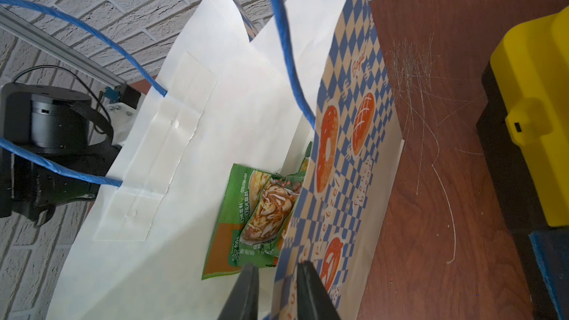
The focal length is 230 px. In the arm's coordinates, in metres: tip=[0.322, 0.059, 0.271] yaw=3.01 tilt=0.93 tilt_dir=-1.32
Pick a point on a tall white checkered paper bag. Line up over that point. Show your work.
Tall white checkered paper bag: at (177, 193)
Going straight down, the gripper lands at: (282, 277)
Gap right in the picture: about -0.140 m
Gap up in the picture: about 0.053 m
Picture right, in the arm's axes = (cos(yaw), sin(yaw)) = (cos(3.01), sin(3.01)) = (-0.991, 0.131)
Picture up, in the arm's axes = (-sin(yaw), cos(yaw)) = (-0.131, -0.991)
Move = gap right * picture right + gap up * picture up = -0.140 * (-0.991, 0.131) + 0.053 * (-0.131, -0.991) = (0.132, -0.071) m
Goal = tip + move = (0.322, 0.059) + (0.132, -0.071) = (0.454, -0.012) m
Length of the move = sqrt(0.132^2 + (-0.071)^2) = 0.150 m
Lined up to begin with (within 0.02 m)? 0.150 >= 0.02, so no
